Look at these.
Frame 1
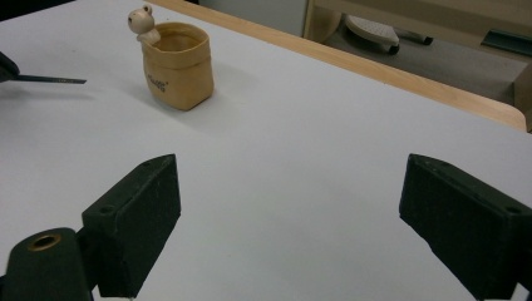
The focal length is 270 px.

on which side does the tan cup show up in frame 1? left
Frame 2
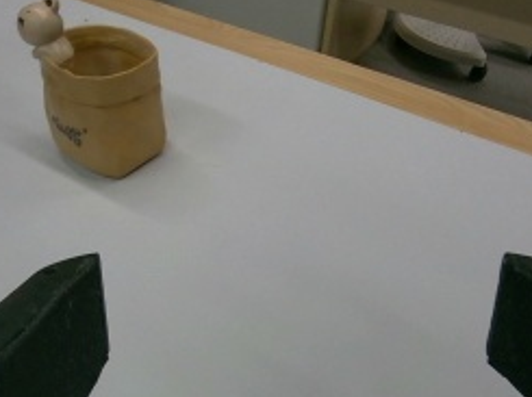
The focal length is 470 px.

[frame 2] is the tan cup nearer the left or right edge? left
